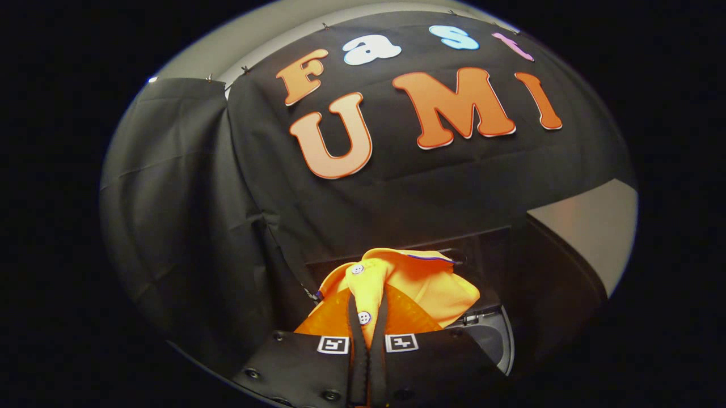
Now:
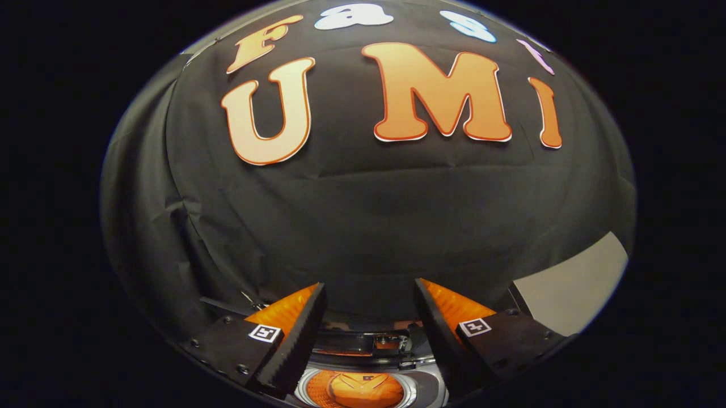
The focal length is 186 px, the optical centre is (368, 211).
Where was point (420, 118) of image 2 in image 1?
[446, 128]
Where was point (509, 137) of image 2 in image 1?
[514, 129]
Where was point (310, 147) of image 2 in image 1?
[374, 160]
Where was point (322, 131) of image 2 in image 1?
[379, 147]
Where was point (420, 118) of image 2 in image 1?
[446, 129]
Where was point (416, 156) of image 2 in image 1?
[450, 156]
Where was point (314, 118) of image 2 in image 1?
[373, 138]
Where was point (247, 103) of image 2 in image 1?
[315, 131]
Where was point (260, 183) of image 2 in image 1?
[334, 193]
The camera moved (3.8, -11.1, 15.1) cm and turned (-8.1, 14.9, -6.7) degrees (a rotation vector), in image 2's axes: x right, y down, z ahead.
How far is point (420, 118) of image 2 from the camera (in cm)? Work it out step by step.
In image 1: (446, 129)
Lens distortion: too large to triangulate
Estimated depth ≈ 36.7 cm
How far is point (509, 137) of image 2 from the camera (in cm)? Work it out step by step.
In image 1: (514, 129)
Lens distortion: too large to triangulate
Estimated depth ≈ 35.7 cm
